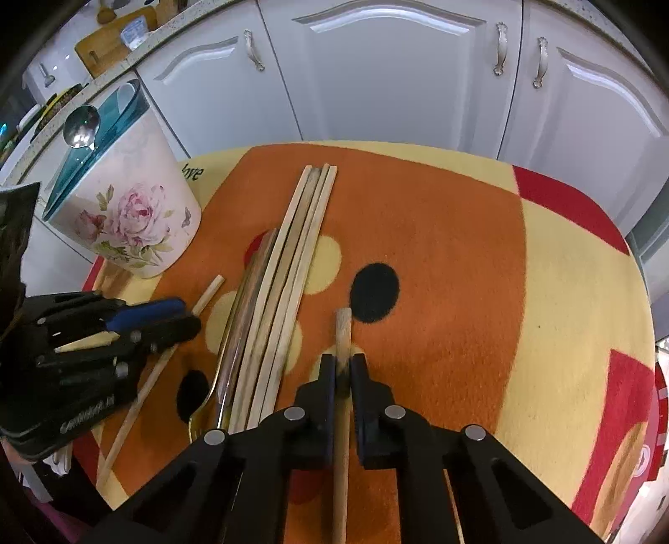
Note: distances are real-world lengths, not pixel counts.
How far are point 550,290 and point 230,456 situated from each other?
18.4 centimetres

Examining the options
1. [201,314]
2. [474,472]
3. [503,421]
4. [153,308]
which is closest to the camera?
[474,472]

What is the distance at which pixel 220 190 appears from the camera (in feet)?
0.69

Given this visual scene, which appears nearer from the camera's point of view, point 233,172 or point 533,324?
point 533,324

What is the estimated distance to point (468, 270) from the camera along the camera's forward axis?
0.14 m

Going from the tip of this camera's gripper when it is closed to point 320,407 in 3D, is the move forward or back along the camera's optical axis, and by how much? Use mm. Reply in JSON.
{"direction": "back", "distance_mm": 46}

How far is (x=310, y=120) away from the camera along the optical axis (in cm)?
47.7

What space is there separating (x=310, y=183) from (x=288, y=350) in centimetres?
12.1

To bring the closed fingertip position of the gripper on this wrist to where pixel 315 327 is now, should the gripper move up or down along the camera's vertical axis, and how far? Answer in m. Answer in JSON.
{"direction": "up", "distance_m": 0.020}

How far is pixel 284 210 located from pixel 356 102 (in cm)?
39.8

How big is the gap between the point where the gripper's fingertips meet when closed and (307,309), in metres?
0.04

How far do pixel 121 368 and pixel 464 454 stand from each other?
0.14 m

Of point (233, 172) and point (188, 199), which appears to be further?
point (233, 172)

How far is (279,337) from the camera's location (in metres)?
0.14

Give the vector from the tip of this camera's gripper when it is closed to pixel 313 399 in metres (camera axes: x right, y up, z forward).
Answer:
(-0.010, 0.000, -0.042)

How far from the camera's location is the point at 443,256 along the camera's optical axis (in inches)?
5.66

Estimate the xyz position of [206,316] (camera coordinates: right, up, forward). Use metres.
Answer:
(-0.087, -0.013, 0.155)

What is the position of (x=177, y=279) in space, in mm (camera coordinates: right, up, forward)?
(-126, 14, 175)

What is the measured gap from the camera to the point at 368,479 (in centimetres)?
10.2

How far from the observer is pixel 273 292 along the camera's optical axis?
0.15 metres

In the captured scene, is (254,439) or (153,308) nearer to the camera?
(254,439)

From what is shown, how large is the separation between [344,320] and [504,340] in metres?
0.09

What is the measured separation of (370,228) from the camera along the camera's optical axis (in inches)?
6.33

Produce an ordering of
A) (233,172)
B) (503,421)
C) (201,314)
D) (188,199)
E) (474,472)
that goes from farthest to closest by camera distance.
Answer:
(233,172)
(188,199)
(201,314)
(503,421)
(474,472)

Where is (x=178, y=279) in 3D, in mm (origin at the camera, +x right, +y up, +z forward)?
(-124, 14, 174)

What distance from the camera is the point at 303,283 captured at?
0.484 ft

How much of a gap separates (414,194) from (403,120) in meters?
0.38
